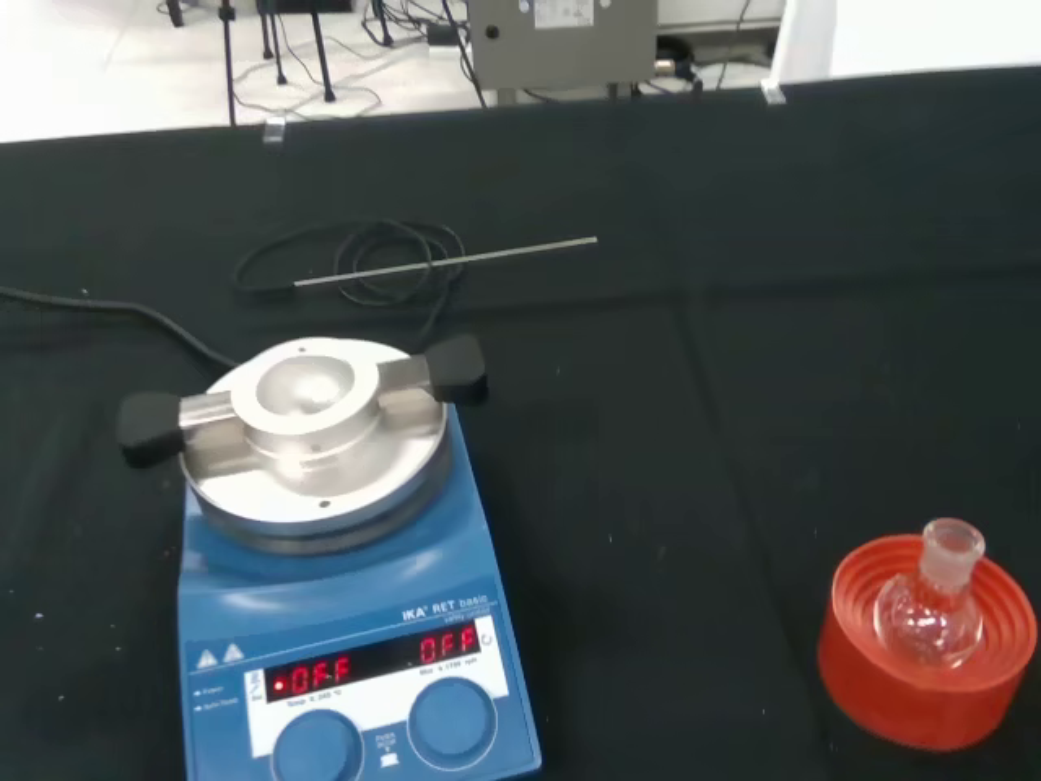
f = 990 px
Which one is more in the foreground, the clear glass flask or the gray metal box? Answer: The clear glass flask
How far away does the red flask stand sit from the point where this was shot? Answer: 18.5 inches
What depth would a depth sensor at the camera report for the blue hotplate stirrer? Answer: 19.3 inches
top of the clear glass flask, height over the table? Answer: 3.9 inches
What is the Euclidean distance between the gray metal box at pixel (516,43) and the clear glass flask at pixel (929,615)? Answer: 71.4 inches
